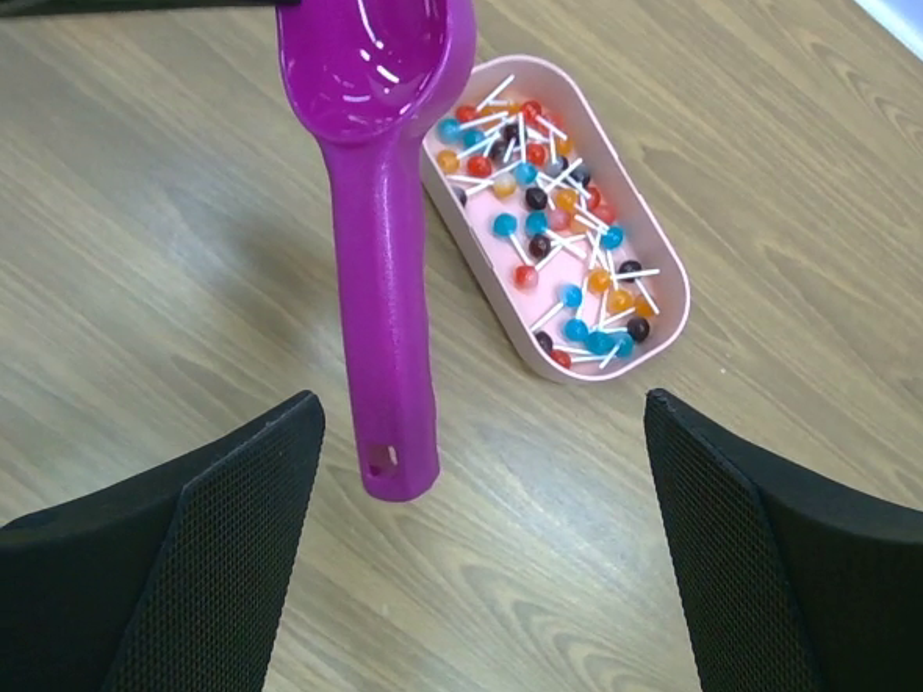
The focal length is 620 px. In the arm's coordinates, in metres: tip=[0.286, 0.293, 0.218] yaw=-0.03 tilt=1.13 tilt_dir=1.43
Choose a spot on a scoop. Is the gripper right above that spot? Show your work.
Scoop: pixel (377, 44)
Where the gripper would land: (412, 444)
Offset right in the image ≈ -0.027 m
Offset up in the image ≈ 0.112 m
Image right, in the arm's axes = (cos(yaw), sin(yaw)) = (cos(-0.03), sin(-0.03)) = (1.000, -0.030)
Image up, in the arm's axes = (-sin(yaw), cos(yaw)) = (0.030, 1.000)
Move = offset right × image right + offset up × image up = -0.027 × (1.000, -0.030) + 0.112 × (0.030, 1.000) = (-0.024, 0.113) m
Target = tip + move = (0.286, 0.293) + (-0.024, 0.113) = (0.262, 0.406) m
Distance to move = √((-0.024)² + 0.113²) = 0.116 m
Lined up (within 0.02 m)? 0.116 ≥ 0.02, so no
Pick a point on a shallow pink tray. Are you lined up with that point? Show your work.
Shallow pink tray: pixel (565, 268)
Where the gripper would land: (412, 444)
Offset right in the image ≈ 0.090 m
Offset up in the image ≈ 0.105 m
Image right, in the arm's axes = (cos(yaw), sin(yaw)) = (cos(-0.03), sin(-0.03)) = (1.000, -0.030)
Image up, in the arm's axes = (-sin(yaw), cos(yaw)) = (0.030, 1.000)
Move = offset right × image right + offset up × image up = 0.090 × (1.000, -0.030) + 0.105 × (0.030, 1.000) = (0.093, 0.102) m
Target = tip + move = (0.286, 0.293) + (0.093, 0.102) = (0.379, 0.395) m
Distance to move = √(0.093² + 0.102²) = 0.138 m
Lined up (within 0.02 m)? 0.138 ≥ 0.02, so no
